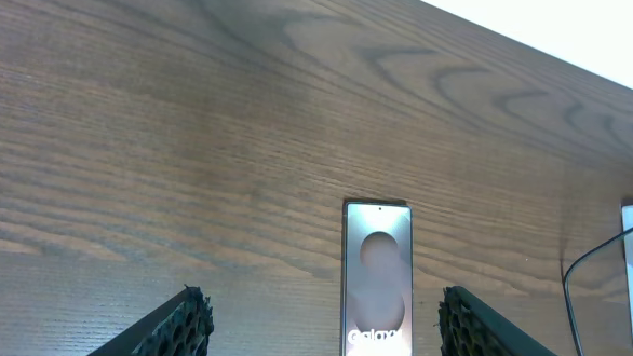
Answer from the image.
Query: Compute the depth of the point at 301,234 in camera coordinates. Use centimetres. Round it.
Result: 34 centimetres
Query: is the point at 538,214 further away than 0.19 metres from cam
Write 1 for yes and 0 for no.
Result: 1
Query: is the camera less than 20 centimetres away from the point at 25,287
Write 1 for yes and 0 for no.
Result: 0
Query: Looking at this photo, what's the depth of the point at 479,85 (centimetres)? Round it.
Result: 46 centimetres
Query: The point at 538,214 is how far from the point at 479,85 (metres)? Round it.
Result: 0.19 metres
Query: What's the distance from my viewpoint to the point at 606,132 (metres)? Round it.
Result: 0.54 metres
